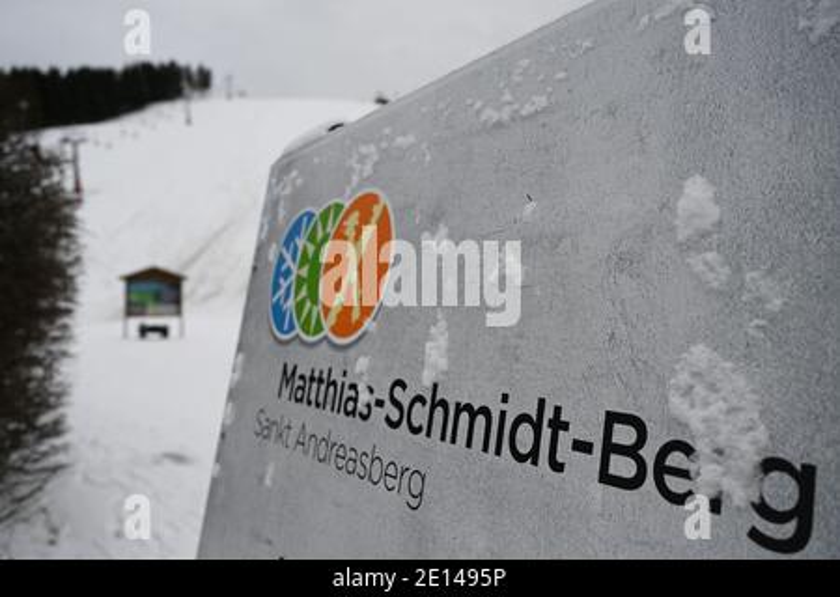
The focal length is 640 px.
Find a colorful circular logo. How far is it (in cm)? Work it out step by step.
Pixel: (333, 269)
Endpoints: (286, 340), (376, 193)
Span in the image = √((376 - 286)² + (340 - 193)²) = 172 px
Actual span ≈ 20.4 cm
Depth = focal length · actual span / span in the image = 640 · 20.4 / 172 = 75.9 cm
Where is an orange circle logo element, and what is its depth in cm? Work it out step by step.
Pixel: (357, 267)
Endpoints: (338, 342), (374, 191)
Span in the image = √((374 - 338)² + (342 - 191)²) = 155 px
Actual span ≈ 17.5 cm
Depth = focal length · actual span / span in the image = 640 · 17.5 / 155 = 72.3 cm
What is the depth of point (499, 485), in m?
0.509
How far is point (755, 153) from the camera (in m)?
0.423
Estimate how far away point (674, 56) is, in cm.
47.1
